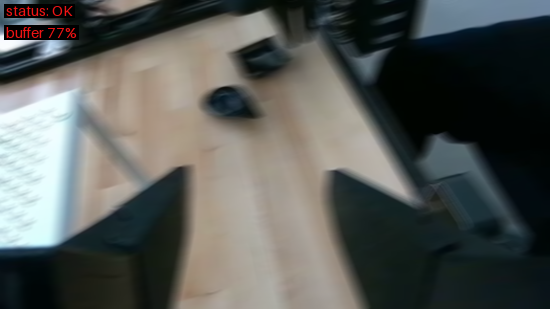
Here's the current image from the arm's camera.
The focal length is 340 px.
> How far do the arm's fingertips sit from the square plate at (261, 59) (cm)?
36.5 cm
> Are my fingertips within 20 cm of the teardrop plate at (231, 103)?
No
